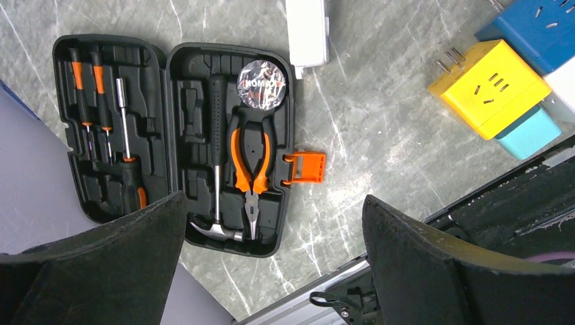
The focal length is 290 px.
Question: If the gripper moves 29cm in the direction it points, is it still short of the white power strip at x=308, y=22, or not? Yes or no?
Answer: No.

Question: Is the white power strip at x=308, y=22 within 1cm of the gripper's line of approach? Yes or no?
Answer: No.

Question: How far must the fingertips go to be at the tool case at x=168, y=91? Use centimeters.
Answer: 24.0

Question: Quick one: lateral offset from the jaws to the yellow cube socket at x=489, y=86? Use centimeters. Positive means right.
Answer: 17.1

